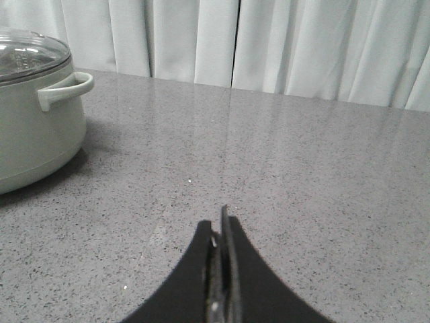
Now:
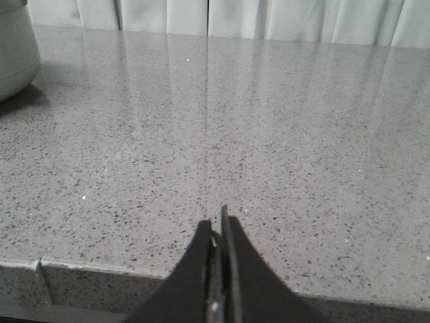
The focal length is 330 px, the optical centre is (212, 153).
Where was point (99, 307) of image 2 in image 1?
out of view
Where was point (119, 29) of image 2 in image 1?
[151, 77]
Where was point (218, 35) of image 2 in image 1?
[241, 88]
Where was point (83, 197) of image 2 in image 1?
[124, 287]
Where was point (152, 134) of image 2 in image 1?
[180, 216]
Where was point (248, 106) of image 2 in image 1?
[265, 184]
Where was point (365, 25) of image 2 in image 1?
[381, 88]
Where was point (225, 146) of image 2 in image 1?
hidden
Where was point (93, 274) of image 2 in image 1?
out of view
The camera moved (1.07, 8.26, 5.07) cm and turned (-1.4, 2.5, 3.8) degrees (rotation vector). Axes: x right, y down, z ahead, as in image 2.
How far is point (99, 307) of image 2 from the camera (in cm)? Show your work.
Same point in image 1: out of view, so can't triangulate
Depth ≈ 19.4 cm
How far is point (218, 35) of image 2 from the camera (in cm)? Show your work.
Same point in image 1: (241, 88)
Lens distortion: small
With the camera's turn undone = (241, 88) rotated by (1.4, -2.5, -3.8) degrees = (222, 78)
Disparity in y = 78 - 35 = 43 px
Pixels from centre = 78 - 153 = -75 px
Depth = (focal length * move down - pixels from centre * move ahead) / disparity = (330 * 8.26 - (-75) * 5.07) / 43 = (2725.8 - (-380.25)) / 43 = 3106.05 / 43 = 72.2 cm
